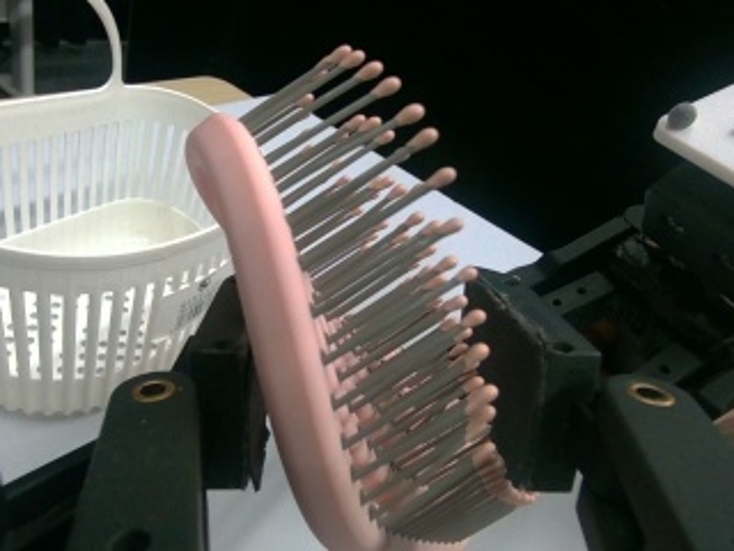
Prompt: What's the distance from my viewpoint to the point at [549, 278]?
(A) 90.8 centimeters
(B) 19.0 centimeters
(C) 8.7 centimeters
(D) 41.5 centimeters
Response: B

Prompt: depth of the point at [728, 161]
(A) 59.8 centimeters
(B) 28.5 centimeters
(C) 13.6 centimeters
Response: C

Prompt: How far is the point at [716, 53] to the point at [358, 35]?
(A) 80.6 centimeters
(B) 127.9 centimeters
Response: A

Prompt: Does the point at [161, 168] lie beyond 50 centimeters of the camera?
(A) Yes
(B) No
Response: B

